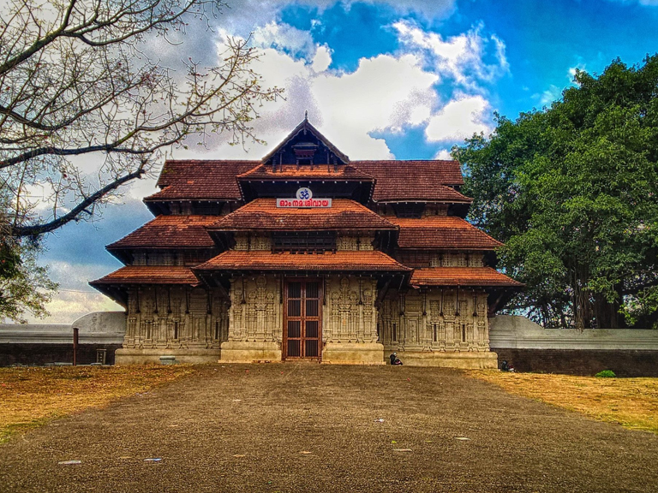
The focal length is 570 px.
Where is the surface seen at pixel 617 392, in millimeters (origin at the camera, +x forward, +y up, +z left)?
(14697, -3669, -7233)

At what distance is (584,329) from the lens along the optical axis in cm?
2357

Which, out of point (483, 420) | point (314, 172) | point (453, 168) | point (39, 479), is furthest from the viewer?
point (453, 168)

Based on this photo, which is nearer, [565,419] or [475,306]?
[565,419]

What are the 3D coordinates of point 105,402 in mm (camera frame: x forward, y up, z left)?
(10982, -3027, 4321)

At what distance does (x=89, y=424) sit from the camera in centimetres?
865

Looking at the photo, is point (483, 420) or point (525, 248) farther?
point (525, 248)

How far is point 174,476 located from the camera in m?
5.92

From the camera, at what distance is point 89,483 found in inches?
223

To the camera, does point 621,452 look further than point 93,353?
No

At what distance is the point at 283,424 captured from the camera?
875cm

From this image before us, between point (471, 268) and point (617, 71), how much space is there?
11.0 m

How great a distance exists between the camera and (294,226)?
64.5ft

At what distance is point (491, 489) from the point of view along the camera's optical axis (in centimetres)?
568

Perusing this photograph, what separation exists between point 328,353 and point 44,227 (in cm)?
1049

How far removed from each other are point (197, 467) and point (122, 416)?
3.82 meters

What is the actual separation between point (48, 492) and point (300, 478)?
2434mm

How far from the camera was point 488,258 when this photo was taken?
86.1 ft

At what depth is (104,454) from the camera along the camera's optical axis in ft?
22.3

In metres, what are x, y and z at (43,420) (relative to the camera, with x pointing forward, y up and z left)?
(8.95, -2.76, 4.53)

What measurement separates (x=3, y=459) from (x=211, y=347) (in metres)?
15.4

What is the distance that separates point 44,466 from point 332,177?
51.7ft

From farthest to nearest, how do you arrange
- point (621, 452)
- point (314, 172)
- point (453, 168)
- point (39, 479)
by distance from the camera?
1. point (453, 168)
2. point (314, 172)
3. point (621, 452)
4. point (39, 479)
